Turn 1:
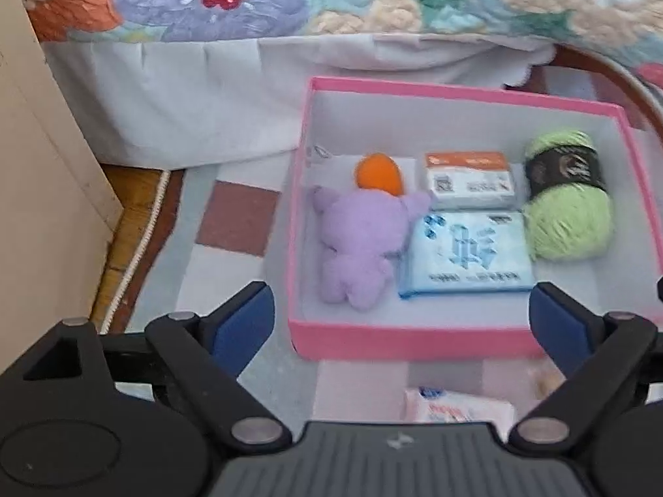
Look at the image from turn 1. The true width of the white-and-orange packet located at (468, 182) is 55 mm.
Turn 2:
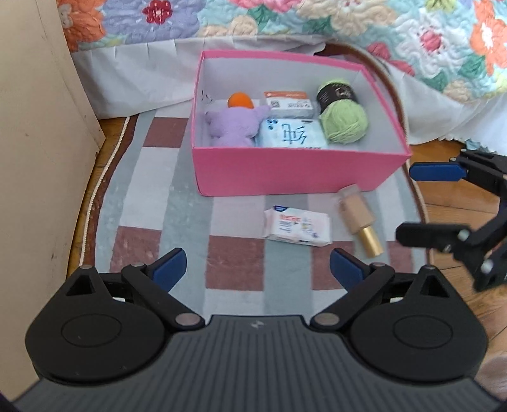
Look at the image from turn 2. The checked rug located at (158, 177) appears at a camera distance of 324 mm.
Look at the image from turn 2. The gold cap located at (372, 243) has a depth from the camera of 297 mm.
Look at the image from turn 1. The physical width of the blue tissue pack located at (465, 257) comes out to 74 mm.
